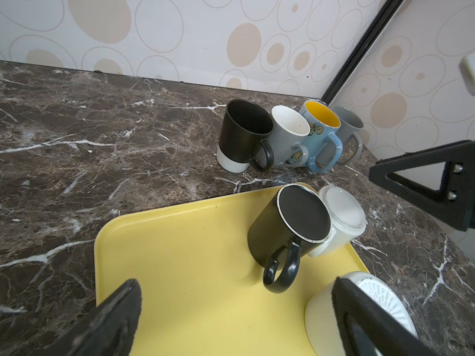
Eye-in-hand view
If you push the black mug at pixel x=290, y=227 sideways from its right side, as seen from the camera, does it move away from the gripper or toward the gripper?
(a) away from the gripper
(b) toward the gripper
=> (b)
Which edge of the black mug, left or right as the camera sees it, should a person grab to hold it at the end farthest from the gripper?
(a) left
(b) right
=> (b)
